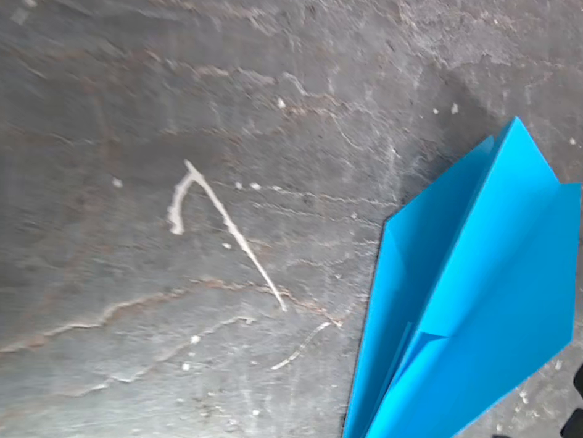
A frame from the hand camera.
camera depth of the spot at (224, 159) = 16.3 cm
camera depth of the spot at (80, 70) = 13.9 cm
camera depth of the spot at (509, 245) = 20.5 cm
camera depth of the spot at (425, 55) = 21.7 cm
